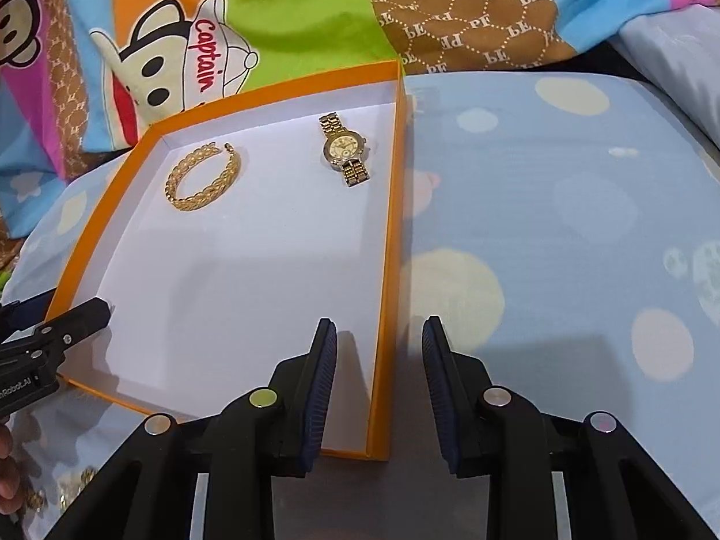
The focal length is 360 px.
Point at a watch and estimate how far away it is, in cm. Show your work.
Location: (344, 145)
Edge pixels: (323, 151), (365, 146)
Size in pixels = sqrt((365 - 323)**2 + (151 - 146)**2) = 42 px
True size ~ 2.4 cm
Depth = focal length * true size / size in pixels = 360 * 2.4 / 42 = 20.6 cm
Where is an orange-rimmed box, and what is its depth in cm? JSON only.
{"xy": [213, 293], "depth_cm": 16.1}
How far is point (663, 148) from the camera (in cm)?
15.5
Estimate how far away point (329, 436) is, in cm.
11.2
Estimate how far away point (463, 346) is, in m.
0.12
